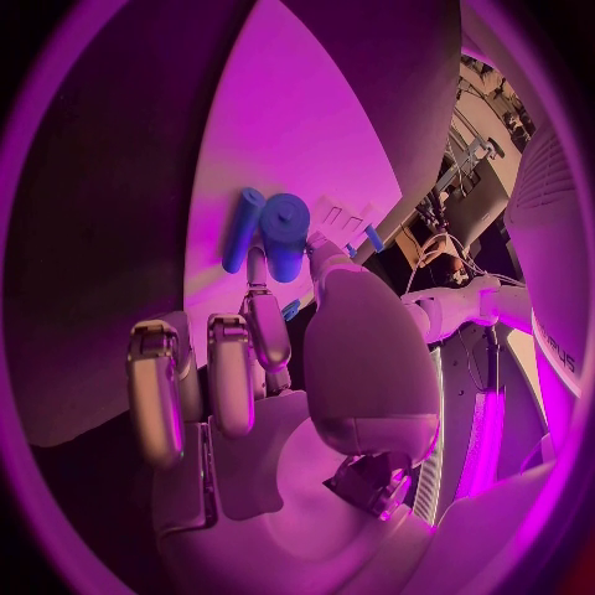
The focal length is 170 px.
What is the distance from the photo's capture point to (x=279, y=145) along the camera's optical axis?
0.08 metres

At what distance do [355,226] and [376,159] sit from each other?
6.7cm

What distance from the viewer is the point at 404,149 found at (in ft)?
0.50

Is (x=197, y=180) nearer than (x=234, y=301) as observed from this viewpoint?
Yes

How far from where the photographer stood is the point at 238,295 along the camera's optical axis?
178 mm

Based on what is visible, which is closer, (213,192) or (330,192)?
(213,192)

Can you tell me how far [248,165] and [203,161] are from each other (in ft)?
0.08

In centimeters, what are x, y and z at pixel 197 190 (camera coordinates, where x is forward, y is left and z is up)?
(6.8, 4.7, 4.2)

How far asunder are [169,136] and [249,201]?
46 millimetres

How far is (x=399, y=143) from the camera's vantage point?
0.448 feet

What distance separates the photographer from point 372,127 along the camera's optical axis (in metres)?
0.10

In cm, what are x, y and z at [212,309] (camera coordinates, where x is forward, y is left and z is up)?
(16.3, 8.4, -1.1)

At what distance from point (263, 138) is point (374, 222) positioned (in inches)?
11.21

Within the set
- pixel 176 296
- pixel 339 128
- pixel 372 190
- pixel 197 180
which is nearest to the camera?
pixel 197 180

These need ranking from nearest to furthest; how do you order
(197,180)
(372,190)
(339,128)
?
(197,180)
(339,128)
(372,190)

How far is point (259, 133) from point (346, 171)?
92mm

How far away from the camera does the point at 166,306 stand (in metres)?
0.12

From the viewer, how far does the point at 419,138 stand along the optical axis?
15.0 cm

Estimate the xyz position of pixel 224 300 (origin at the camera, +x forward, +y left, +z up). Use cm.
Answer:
(16.7, 7.1, -0.3)

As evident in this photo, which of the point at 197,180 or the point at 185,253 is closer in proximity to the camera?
the point at 197,180

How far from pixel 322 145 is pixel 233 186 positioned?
0.204 ft

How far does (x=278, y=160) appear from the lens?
0.276 feet

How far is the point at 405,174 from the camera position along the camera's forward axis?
219mm
